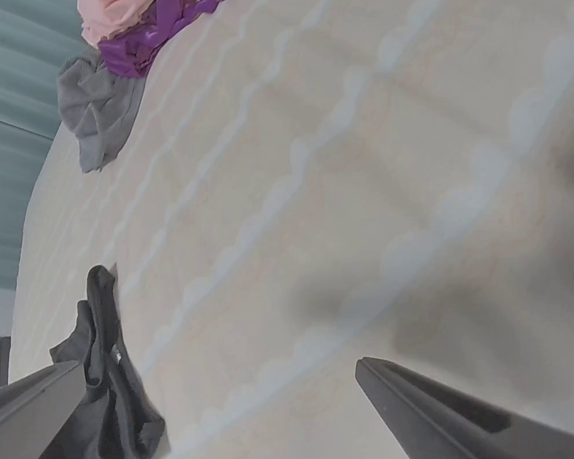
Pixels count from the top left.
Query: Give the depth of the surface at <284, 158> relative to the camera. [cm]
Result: Around 17.3 centimetres.
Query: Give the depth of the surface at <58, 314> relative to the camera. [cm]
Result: Around 39.8 centimetres.
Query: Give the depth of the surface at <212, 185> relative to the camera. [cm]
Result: Around 21.0 centimetres.
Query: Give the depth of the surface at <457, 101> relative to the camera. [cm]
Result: Around 11.9 centimetres.
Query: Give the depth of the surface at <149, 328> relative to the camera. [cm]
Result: Around 22.0 centimetres.
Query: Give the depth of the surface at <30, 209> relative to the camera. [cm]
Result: Around 108.1 centimetres.
